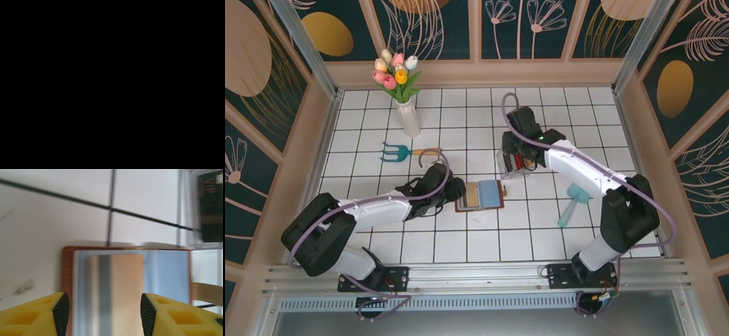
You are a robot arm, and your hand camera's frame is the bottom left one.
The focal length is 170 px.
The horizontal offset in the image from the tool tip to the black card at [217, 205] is 5 in to the right.
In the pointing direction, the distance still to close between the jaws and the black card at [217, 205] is 5 in.
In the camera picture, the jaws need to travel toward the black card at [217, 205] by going up.
